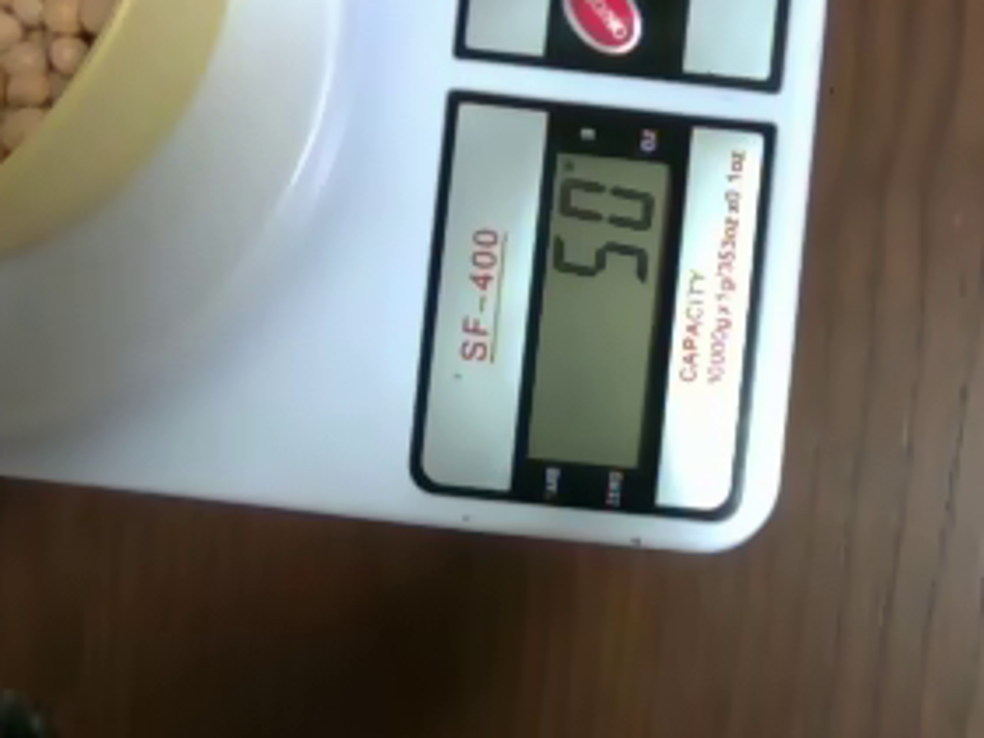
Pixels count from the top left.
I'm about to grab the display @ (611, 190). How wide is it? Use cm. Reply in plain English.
To grasp the display @ (611, 190), the gripper must open about 2 cm.
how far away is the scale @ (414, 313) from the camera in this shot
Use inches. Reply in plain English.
The estimated depth of the scale @ (414, 313) from the camera is 8 in.
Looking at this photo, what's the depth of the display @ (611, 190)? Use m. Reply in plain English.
In camera coordinates, the display @ (611, 190) has a depth of 0.20 m.
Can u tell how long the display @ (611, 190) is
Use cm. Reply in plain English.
End to end, the display @ (611, 190) spans about 5 cm.
